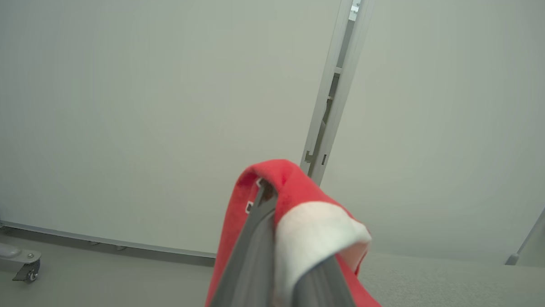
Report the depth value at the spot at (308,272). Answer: 6.2 centimeters
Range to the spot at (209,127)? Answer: 64.8 centimeters
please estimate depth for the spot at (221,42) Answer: 58.6 centimeters
